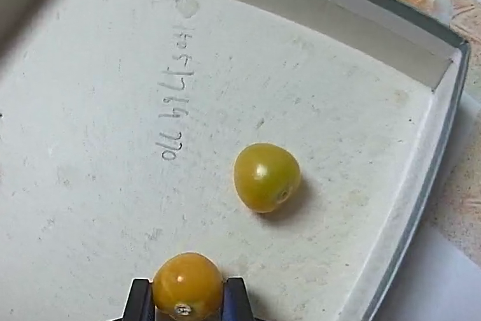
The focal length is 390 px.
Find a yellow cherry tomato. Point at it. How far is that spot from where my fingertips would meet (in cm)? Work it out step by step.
Where the fingertips would meet: at (188, 301), depth ≈ 12.9 cm
Yellow cherry tomato: at (188, 285), depth ≈ 11.4 cm
Ahead = object depth − fingertip depth = 11.4 − 12.9 = -1.5 cm
Right of the fingertips ≈ 0.0 cm
Down from the fingertips ≈ -0.9 cm
Straight-line distance = √(ahead² + right² + down²) = √((-1.5)² + 0.0² + (-0.9)²) = 1.7 cm
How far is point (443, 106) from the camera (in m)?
0.115
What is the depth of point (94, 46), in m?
0.170
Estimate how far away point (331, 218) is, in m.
0.133
